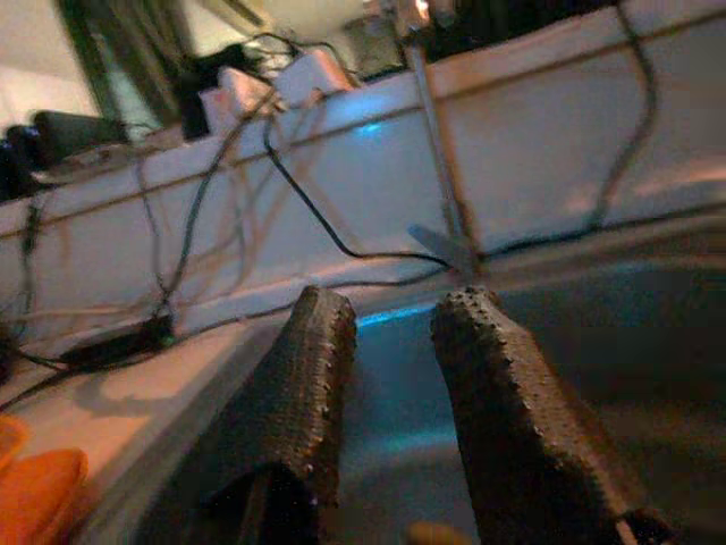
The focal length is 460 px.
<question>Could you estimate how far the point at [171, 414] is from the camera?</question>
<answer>0.390 meters or so.</answer>
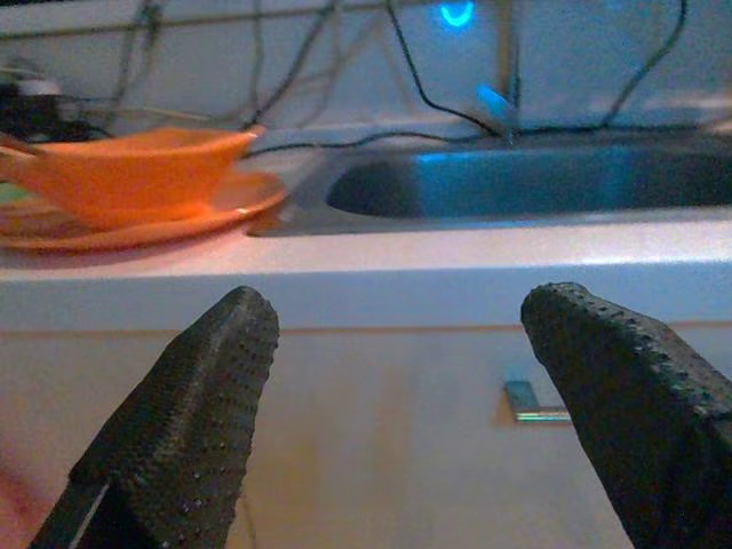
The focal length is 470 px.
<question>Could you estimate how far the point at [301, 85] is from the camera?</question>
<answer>0.689 meters or so.</answer>
